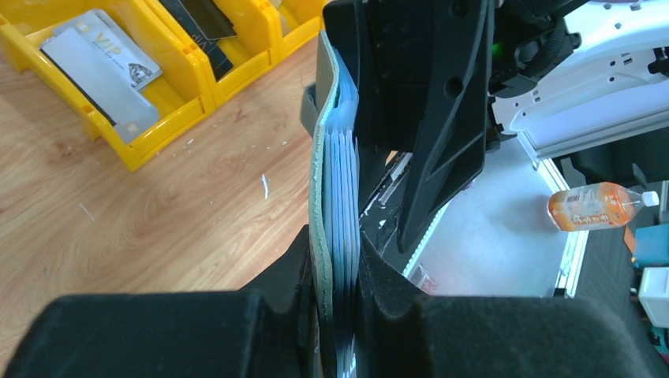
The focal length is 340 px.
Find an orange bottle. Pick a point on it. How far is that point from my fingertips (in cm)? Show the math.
Where the fingertips would meet: at (338, 235), depth ≈ 14.9 cm
Orange bottle: at (598, 206), depth ≈ 76.3 cm
Ahead = object depth − fingertip depth = 76.3 − 14.9 = 61.4 cm
Right of the fingertips ≈ 58.5 cm
Down from the fingertips ≈ 1.4 cm
Straight-line distance = √(ahead² + right² + down²) = √(61.4² + 58.5² + 1.4²) = 84.8 cm
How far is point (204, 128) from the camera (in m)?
0.426
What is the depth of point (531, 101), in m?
0.489
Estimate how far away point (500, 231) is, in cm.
72.9
